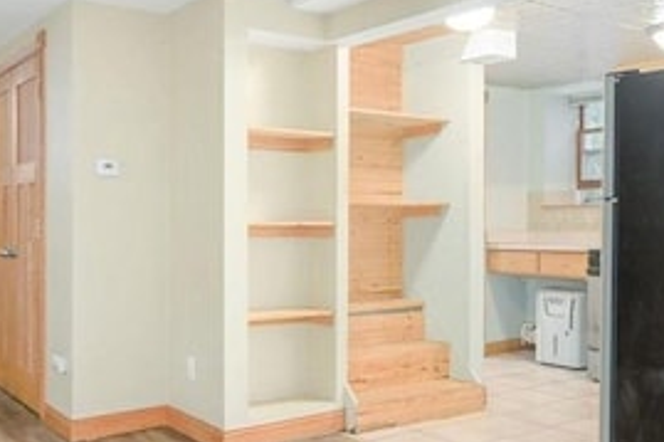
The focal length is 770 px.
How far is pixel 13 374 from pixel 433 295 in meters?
2.75

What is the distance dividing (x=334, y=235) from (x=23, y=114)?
2164 millimetres

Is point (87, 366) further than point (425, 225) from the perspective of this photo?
No

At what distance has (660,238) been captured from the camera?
3.00 metres

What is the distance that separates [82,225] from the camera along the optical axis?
12.8 feet

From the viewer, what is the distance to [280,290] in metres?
4.34

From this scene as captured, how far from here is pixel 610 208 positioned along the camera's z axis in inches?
126

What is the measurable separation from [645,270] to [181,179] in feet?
7.68

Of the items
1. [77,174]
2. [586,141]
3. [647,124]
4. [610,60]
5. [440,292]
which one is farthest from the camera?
[586,141]

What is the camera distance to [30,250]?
4556mm

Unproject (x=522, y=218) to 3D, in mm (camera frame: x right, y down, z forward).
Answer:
(1678, -30, 6881)

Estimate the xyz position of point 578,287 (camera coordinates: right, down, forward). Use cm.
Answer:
(197, 53, 625)

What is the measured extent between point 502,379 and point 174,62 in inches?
127

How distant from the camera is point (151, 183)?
13.7 ft

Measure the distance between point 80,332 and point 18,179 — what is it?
1395 millimetres

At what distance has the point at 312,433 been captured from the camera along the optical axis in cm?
407

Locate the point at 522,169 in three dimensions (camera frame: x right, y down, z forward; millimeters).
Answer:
(1680, -469, 6874)

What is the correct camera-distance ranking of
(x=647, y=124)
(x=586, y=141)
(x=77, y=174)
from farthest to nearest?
1. (x=586, y=141)
2. (x=77, y=174)
3. (x=647, y=124)

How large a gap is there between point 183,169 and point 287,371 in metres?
1.28

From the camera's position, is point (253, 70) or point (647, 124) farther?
point (253, 70)

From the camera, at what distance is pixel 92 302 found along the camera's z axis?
3962mm

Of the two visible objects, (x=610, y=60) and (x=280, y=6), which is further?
(x=610, y=60)

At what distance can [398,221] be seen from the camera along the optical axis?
5003 millimetres
